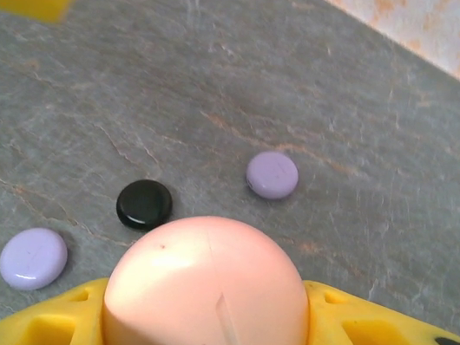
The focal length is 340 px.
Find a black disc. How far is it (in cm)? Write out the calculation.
Pixel: (144, 202)
Endpoints: (116, 205), (172, 205)
Size in pixels = 172 - 116 = 56 px
Real size: about 4.7 cm
Depth = focal length * real size / size in pixels = 340 * 4.7 / 56 = 28.5 cm
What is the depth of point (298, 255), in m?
0.295
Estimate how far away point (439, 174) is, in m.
0.355
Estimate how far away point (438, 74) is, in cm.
44.9
